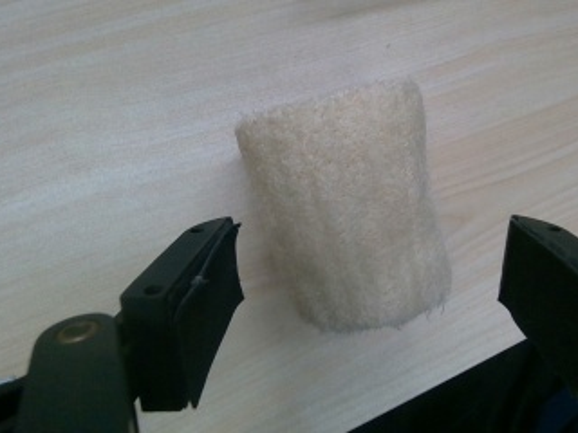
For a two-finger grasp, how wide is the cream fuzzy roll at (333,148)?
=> Close to 55 millimetres.
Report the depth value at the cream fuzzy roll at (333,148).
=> Close to 115 millimetres.
